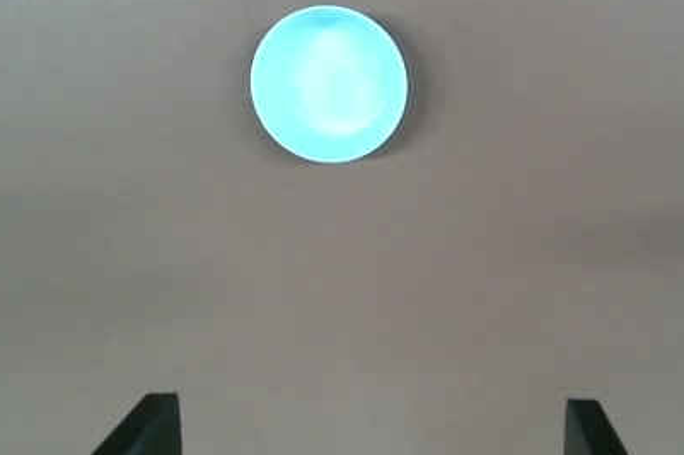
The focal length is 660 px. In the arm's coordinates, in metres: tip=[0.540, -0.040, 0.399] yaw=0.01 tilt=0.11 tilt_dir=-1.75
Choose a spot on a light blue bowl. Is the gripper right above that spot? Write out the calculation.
Light blue bowl: pixel (328, 74)
Where the gripper would land: (414, 135)
Gap right in the picture ~ -0.069 m
Gap up in the picture ~ 0.053 m
Picture right, in the arm's axes = (cos(yaw), sin(yaw)) = (cos(0.01), sin(0.01)) = (1.000, 0.010)
Picture up, in the arm's axes = (-sin(yaw), cos(yaw)) = (-0.010, 1.000)
Move = gap right * picture right + gap up * picture up = -0.069 * (1.000, 0.010) + 0.053 * (-0.010, 1.000) = (-0.070, 0.052) m
Target = tip + move = (0.540, -0.040) + (-0.070, 0.052) = (0.470, 0.012) m
Length of the move = sqrt((-0.070)**2 + 0.052**2) = 0.087 m
Lined up (within 0.02 m)? 0.087 >= 0.02, so no
